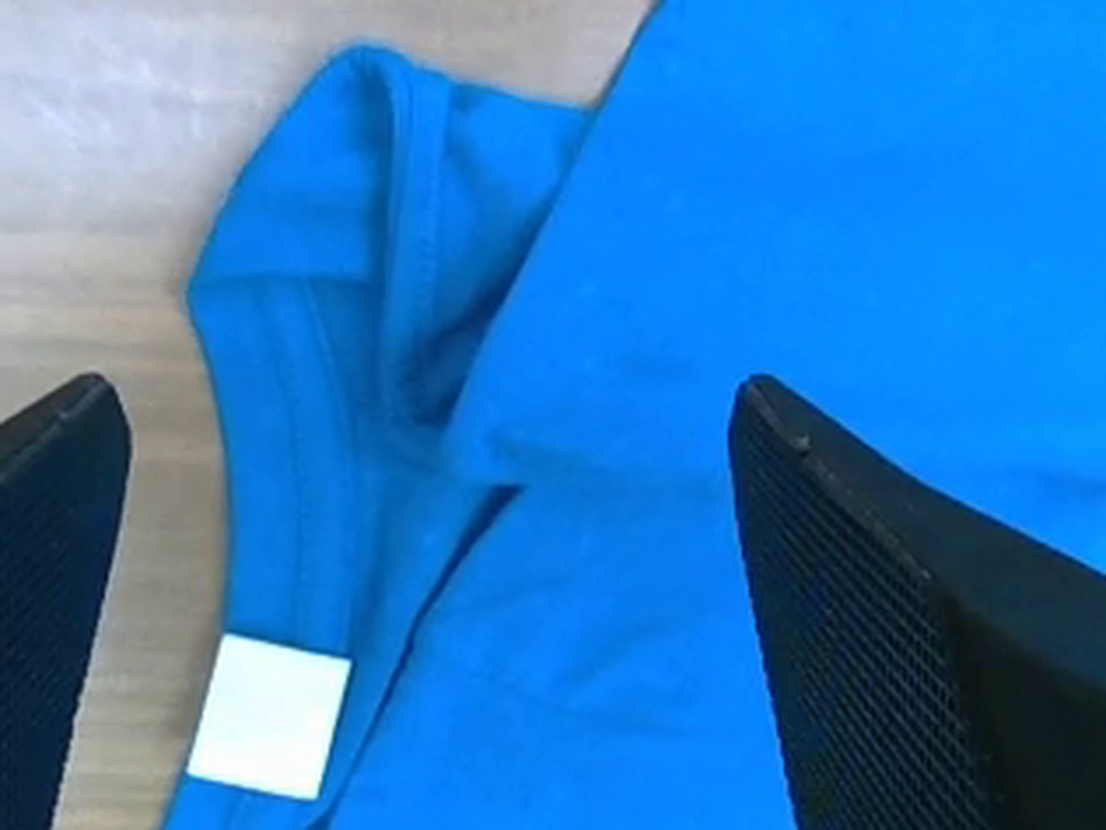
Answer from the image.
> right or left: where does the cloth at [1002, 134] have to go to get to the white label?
Left.
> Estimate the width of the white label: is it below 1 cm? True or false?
False.
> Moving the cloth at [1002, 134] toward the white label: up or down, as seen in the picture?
Down.
